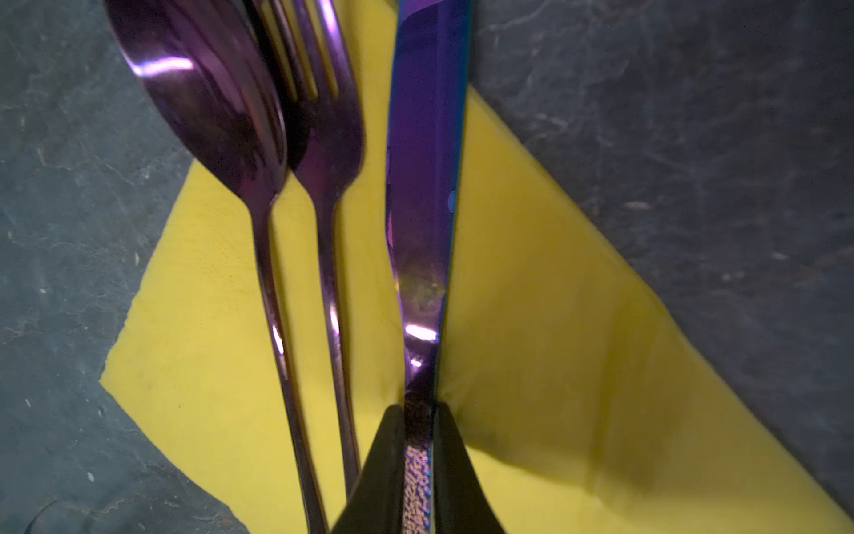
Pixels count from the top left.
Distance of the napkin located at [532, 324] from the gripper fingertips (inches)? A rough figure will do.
2 in
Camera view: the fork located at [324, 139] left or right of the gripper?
Left
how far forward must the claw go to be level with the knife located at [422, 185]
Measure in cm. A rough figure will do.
1 cm
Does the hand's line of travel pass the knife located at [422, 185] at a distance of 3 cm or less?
No
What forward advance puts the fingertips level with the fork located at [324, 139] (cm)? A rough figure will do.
2 cm
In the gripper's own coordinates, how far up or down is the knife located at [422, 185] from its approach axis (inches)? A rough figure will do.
Up by 3 in
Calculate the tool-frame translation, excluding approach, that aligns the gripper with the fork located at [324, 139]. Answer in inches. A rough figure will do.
Left by 1 in, up by 3 in
